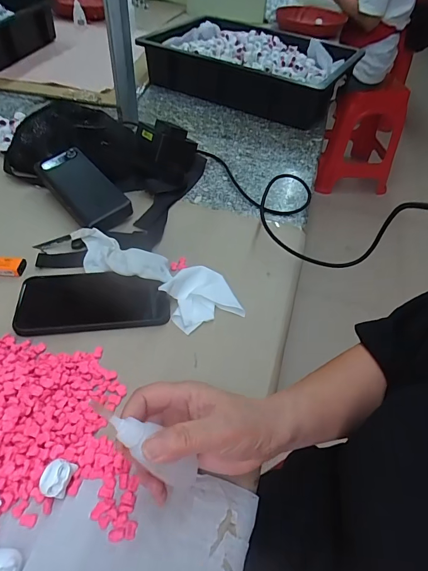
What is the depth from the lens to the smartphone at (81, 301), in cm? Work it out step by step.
Edge pixels: (14, 312), (170, 299)
Physical size across the line of sight: about 17.6 cm
Apparent size = sqrt((170 - 14)^2 + (312 - 299)^2) = 157 px
Focal length: about 360 px
Depth = focal length * physical size / apparent size = 360 * 17.6 / 157 = 40.4 cm
